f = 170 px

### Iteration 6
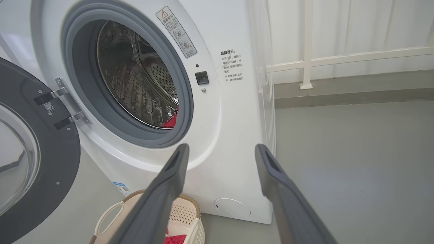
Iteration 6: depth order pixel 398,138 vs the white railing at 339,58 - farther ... the white railing at 339,58

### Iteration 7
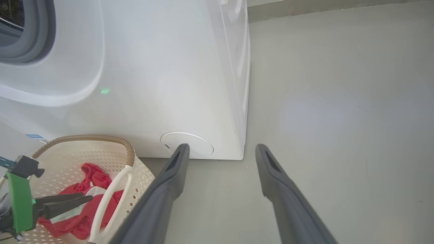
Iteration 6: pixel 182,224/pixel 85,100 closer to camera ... pixel 85,100
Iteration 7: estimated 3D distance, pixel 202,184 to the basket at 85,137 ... 263 mm
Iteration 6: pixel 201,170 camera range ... 407 mm
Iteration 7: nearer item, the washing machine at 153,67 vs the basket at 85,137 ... the washing machine
